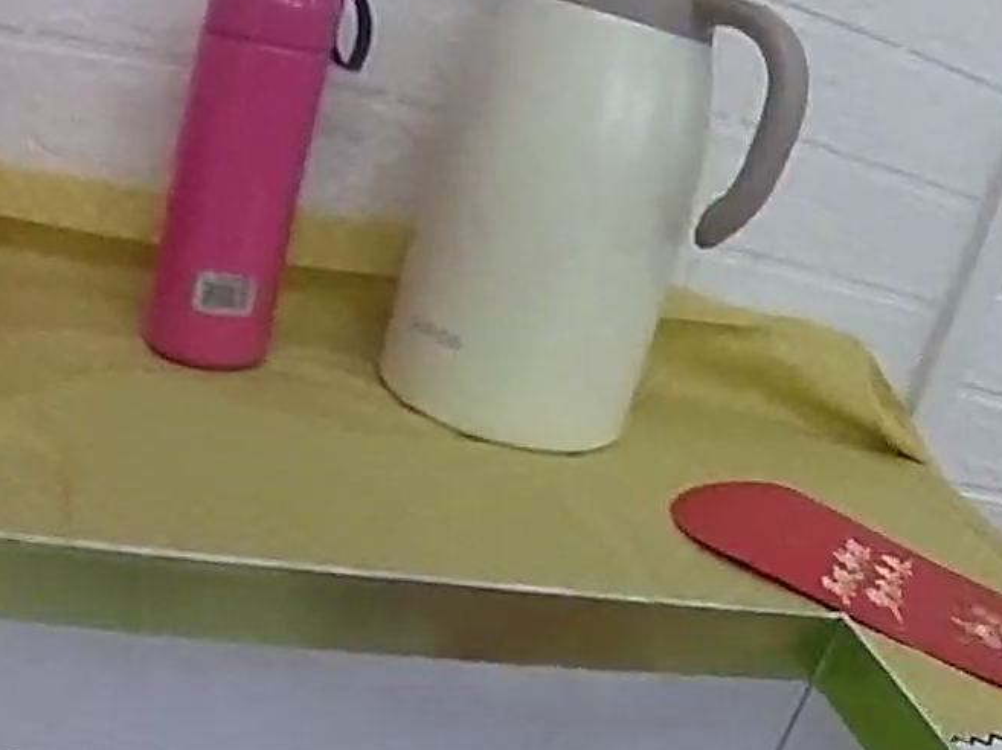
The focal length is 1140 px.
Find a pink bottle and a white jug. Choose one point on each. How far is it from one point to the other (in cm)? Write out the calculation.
Pink bottle: pixel (273, 20), depth ≈ 46.7 cm
White jug: pixel (552, 220), depth ≈ 51.3 cm
Difference in the image plane ≈ 15.3 cm
Depth difference = 51.3 - 46.7 = 4.6 cm
Distance = √(difference in the image plane² + depth difference²) = √(15.3² + 4.6²) = 16.0 cm
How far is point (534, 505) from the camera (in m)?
0.508
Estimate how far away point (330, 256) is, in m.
0.593
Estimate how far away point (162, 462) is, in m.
0.441
